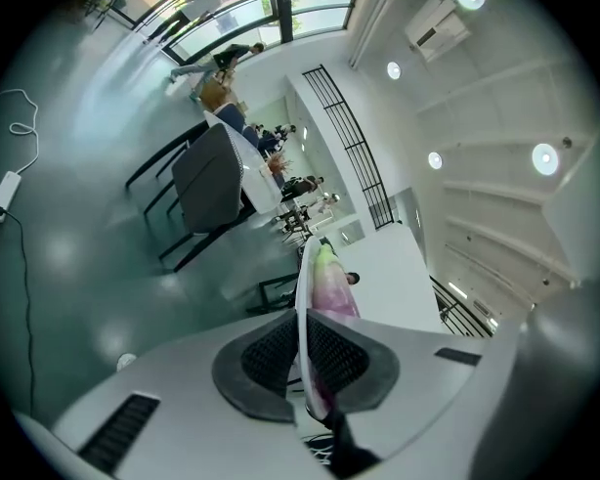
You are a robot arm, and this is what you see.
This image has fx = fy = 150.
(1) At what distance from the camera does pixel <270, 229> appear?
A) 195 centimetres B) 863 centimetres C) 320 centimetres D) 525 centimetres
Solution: C
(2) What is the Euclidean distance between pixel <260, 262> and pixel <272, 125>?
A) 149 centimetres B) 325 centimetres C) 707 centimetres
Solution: C
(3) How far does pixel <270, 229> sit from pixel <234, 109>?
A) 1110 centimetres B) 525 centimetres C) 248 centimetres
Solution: C
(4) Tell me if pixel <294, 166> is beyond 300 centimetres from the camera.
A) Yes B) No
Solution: A
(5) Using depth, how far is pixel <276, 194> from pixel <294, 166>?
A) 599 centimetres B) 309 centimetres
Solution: A
